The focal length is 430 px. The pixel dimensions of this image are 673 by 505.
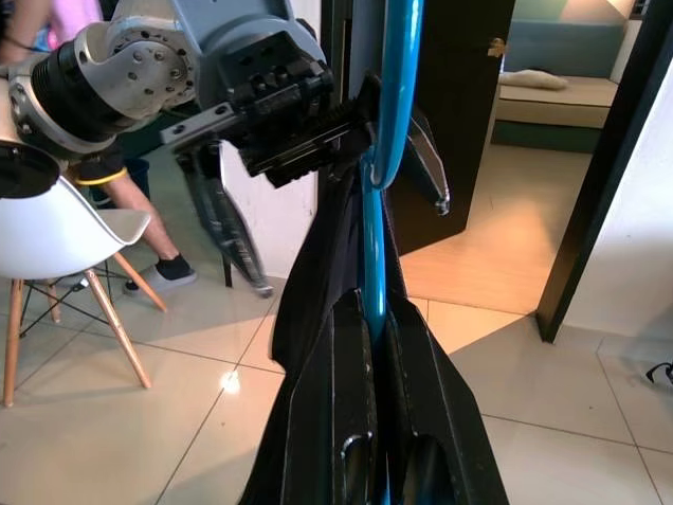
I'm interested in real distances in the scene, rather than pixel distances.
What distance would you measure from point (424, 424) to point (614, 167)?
3.888 ft

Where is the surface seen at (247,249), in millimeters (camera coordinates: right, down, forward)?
(-38, -1, 183)

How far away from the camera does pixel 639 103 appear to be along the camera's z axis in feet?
3.178

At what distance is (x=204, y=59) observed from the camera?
195 millimetres

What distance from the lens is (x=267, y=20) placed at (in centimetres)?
18.9

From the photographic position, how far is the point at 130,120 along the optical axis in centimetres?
27.5

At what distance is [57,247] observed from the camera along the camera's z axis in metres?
0.889

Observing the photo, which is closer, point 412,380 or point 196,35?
point 412,380

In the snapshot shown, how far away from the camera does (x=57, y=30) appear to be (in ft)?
3.143

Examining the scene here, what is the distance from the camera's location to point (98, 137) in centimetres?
28.4

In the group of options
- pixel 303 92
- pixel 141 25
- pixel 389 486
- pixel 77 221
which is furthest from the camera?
pixel 77 221

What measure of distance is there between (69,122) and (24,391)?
44.08 inches

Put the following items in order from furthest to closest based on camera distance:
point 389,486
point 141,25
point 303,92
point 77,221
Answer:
point 77,221 → point 141,25 → point 303,92 → point 389,486

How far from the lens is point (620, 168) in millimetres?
1024

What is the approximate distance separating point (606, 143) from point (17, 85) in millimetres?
1196

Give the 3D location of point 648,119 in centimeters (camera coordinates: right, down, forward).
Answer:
(71.6, -30.6, 97.9)

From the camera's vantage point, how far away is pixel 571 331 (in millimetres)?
1199

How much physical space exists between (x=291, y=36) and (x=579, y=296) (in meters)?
1.204

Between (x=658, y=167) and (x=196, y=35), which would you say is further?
(x=658, y=167)

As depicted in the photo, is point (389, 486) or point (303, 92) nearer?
point (389, 486)

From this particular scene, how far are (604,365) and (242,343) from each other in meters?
1.006

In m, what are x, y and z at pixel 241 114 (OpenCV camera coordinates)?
(-0.039, -0.056, 0.173)

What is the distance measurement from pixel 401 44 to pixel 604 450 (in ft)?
3.978
